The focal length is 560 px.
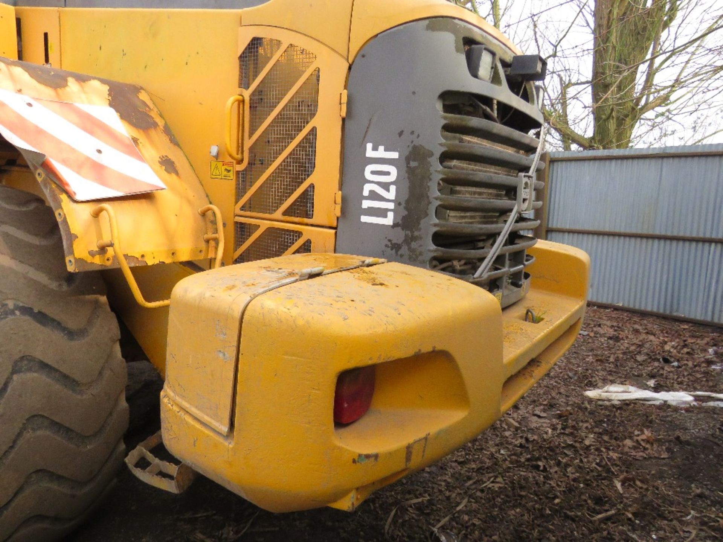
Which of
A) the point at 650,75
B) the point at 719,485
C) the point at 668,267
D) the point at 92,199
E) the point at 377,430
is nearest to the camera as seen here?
the point at 377,430

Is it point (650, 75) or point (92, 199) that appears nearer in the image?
point (92, 199)

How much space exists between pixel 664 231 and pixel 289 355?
7398 mm

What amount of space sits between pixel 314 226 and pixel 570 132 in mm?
9418

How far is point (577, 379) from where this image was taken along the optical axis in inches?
190

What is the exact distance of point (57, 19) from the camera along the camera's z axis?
2.87m

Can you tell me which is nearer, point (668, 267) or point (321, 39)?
point (321, 39)

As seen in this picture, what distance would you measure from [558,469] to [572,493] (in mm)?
257

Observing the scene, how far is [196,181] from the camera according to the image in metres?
2.44

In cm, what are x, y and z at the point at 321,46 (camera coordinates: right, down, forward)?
(-15, -87, 216)

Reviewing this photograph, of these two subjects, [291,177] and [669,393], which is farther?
[669,393]

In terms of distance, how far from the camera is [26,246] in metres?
1.88

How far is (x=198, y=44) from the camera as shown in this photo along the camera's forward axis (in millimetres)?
2465

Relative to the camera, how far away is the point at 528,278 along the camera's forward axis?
3.21 metres

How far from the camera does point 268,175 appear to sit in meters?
2.34

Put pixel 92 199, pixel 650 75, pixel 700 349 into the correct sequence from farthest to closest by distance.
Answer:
pixel 650 75 → pixel 700 349 → pixel 92 199

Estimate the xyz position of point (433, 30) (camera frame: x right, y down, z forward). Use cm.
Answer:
(27, -89, 205)

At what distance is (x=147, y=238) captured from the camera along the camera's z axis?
206 cm

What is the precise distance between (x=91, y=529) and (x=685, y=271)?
734cm

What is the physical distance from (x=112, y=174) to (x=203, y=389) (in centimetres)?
97

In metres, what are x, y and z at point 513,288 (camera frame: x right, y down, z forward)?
(0.78, 0.09, 2.88)

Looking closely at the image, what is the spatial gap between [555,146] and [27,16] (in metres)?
10.1

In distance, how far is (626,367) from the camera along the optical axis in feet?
17.3
